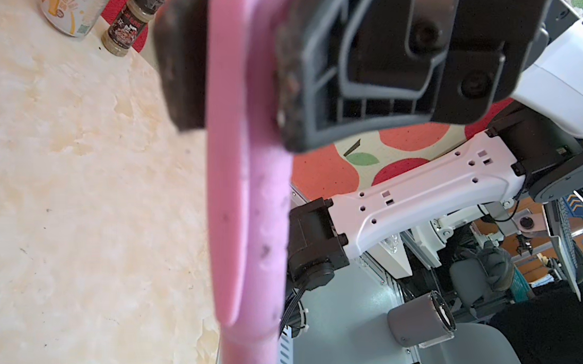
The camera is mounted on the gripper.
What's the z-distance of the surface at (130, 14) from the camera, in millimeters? Estimated at 477 mm.
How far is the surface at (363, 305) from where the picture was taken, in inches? The surface at (363, 305) sits about 30.2 in away.
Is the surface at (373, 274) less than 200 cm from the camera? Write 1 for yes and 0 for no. 1
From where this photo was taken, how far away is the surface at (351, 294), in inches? Estimated at 29.4 in.
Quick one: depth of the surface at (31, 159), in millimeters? Close to 314 mm.
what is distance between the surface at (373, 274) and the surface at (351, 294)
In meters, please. I'd say 0.177 m.
